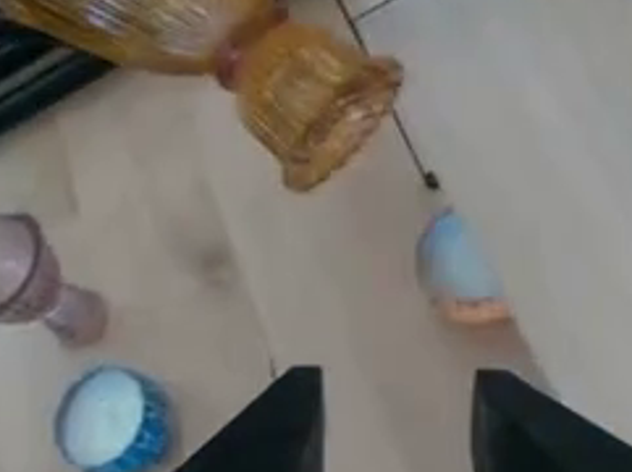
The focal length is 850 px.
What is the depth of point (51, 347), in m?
0.546
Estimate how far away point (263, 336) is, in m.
0.495
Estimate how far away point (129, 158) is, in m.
0.590
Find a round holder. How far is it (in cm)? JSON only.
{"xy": [111, 413], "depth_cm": 47.0}
